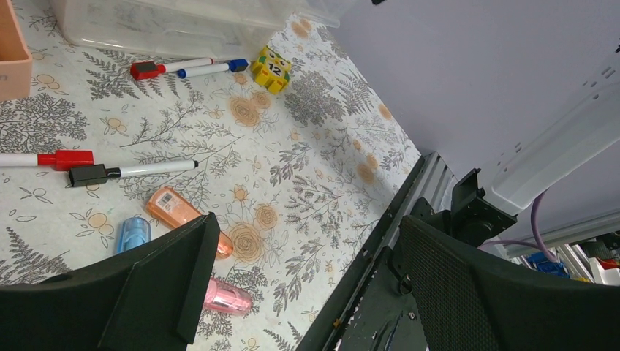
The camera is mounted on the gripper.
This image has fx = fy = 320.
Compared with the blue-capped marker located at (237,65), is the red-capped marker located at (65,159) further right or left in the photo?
left

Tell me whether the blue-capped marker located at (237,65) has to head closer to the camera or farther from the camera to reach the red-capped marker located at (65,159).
closer

